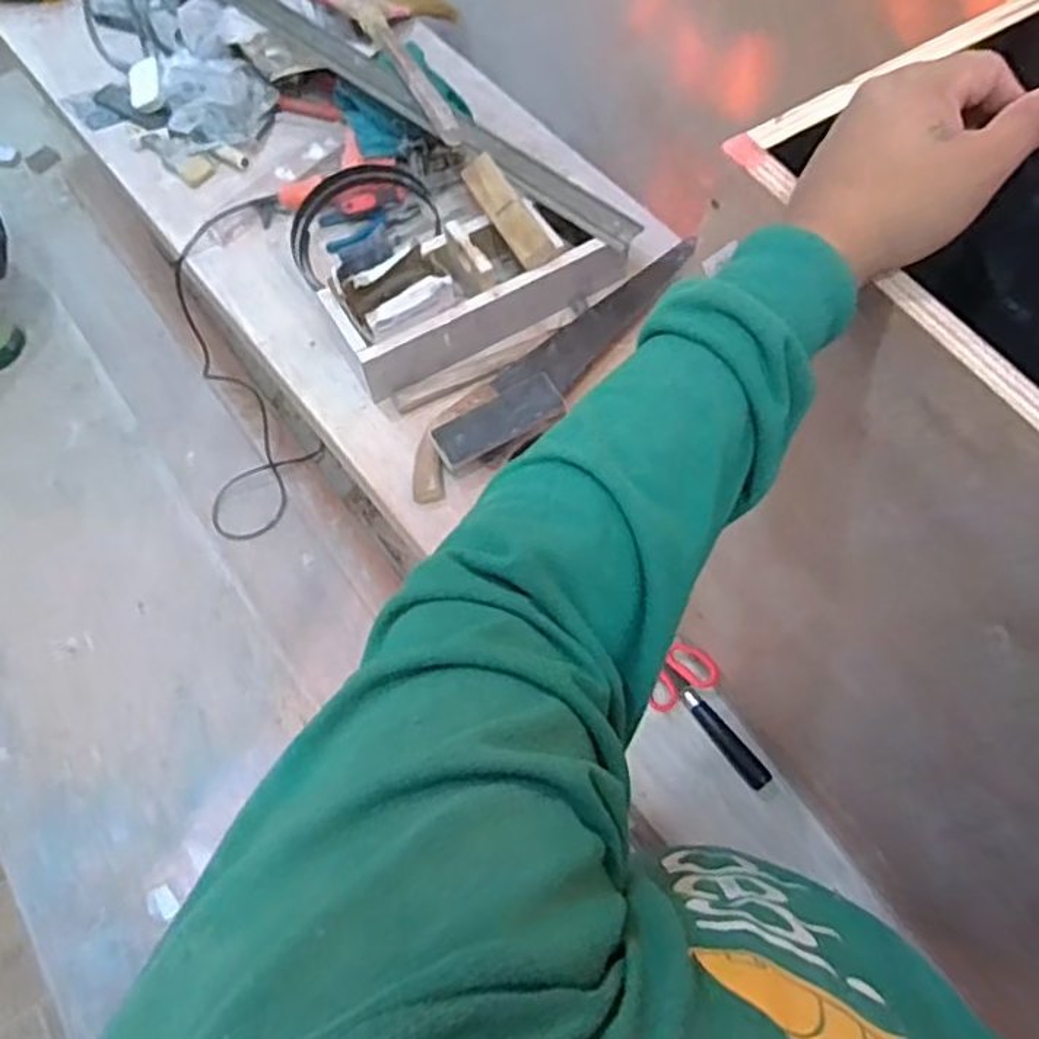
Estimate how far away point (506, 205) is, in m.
1.119
